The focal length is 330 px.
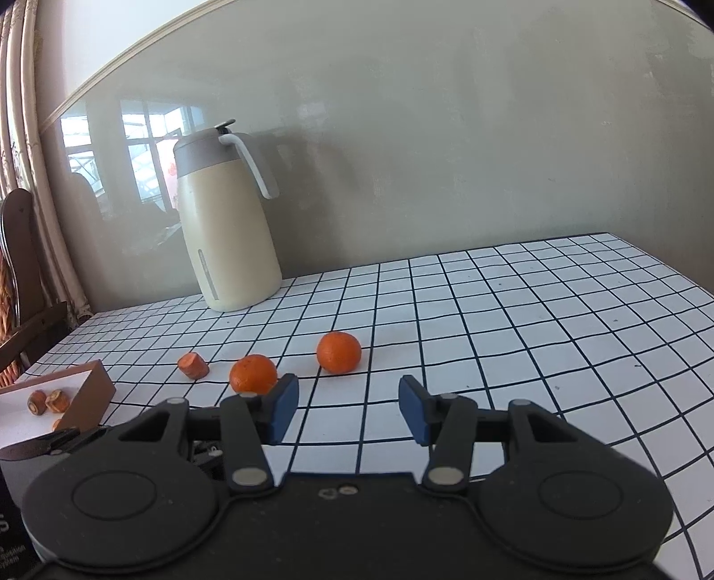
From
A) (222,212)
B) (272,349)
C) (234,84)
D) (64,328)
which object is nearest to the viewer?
(272,349)

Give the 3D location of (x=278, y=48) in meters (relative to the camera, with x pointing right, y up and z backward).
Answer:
(-0.120, 0.427, -0.428)

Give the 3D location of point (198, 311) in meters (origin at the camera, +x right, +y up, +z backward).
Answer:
(-0.249, -0.013, -0.509)

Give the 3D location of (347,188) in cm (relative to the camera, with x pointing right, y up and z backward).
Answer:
(-0.5, 18.6, -52.0)

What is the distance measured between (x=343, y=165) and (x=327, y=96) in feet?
0.396

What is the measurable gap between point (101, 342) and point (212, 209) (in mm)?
340

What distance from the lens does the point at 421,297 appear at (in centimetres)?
39.5

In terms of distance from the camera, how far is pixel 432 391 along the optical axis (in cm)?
24.6

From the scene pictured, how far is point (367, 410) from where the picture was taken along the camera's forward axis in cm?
24.2

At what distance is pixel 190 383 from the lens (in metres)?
0.323

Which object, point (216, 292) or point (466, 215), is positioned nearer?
point (216, 292)

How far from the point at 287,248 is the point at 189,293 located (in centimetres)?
24.8

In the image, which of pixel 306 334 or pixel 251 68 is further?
pixel 251 68

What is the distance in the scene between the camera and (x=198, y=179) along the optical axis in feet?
1.334

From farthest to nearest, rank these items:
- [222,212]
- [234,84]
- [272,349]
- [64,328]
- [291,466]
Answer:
[64,328] → [234,84] → [222,212] → [272,349] → [291,466]

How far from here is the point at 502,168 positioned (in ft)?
1.547

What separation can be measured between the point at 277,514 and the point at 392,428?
18.6 centimetres

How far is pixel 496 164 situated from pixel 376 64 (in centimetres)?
25.2

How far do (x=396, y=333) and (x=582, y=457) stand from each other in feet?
0.926

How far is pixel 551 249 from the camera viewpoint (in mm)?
439

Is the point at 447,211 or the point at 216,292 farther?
the point at 447,211

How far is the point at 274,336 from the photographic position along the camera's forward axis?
0.384 meters

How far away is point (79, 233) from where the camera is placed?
621 millimetres
